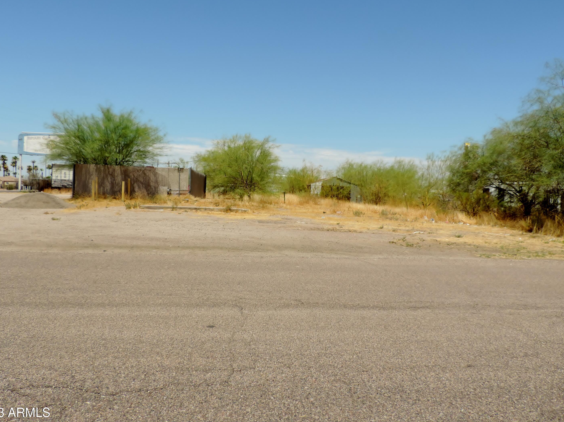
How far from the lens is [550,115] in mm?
16634

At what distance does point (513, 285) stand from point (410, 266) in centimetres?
189

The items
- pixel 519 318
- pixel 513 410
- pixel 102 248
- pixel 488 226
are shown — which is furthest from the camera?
pixel 488 226

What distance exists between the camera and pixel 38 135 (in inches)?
2181

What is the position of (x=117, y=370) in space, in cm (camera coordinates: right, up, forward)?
(-126, -122, 307)

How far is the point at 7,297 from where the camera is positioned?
4848mm

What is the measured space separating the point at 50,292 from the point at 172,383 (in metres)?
3.15

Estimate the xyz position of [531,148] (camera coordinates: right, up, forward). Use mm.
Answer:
(10547, 2625, 17076)

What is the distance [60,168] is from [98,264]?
40.0 m

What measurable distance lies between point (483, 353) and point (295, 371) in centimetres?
180

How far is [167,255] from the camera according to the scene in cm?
831

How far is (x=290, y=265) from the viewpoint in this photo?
301 inches

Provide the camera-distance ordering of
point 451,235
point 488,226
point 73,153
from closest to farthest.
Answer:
1. point 451,235
2. point 488,226
3. point 73,153

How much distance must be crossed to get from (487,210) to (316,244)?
50.1ft

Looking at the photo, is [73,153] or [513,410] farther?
[73,153]

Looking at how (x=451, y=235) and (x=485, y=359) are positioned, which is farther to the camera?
(x=451, y=235)

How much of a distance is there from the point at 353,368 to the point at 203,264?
15.2 feet

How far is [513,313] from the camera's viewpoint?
4.94 meters

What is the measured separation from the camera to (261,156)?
33630 millimetres

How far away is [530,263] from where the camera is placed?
29.2 feet

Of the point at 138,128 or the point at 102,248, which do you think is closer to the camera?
the point at 102,248

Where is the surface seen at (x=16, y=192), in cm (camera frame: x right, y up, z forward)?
(-3321, 235, 4967)

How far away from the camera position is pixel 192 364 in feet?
10.6
